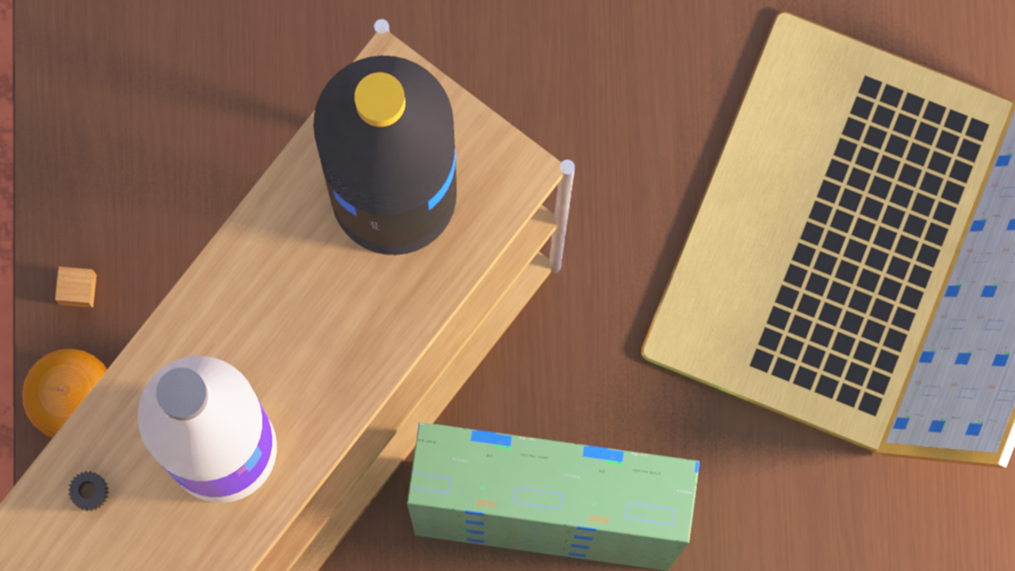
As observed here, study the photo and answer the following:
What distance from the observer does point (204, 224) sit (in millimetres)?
2707

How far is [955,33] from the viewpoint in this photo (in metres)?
2.737

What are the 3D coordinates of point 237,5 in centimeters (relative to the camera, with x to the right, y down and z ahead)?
(-22.6, -23.4, 273.7)

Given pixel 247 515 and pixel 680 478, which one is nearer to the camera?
pixel 247 515

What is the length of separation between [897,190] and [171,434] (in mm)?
878

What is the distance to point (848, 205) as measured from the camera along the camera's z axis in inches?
106.32

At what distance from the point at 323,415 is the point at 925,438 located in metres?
0.580

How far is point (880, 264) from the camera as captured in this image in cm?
269.3

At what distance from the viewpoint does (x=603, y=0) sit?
274.0cm

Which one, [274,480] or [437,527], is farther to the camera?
[437,527]

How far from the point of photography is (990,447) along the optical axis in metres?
2.509

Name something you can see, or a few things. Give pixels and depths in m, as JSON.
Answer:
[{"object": "bottle", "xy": [207, 428], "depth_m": 2.016}, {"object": "gear", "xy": [96, 498], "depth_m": 2.227}]

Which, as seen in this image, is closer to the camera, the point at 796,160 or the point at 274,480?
the point at 274,480

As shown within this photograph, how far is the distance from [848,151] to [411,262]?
56.7 centimetres

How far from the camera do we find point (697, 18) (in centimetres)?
273.8

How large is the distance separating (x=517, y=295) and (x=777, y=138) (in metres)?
0.253

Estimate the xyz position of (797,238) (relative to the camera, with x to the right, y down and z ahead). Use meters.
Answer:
(0.239, -0.039, 2.697)

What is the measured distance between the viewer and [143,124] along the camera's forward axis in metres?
2.720
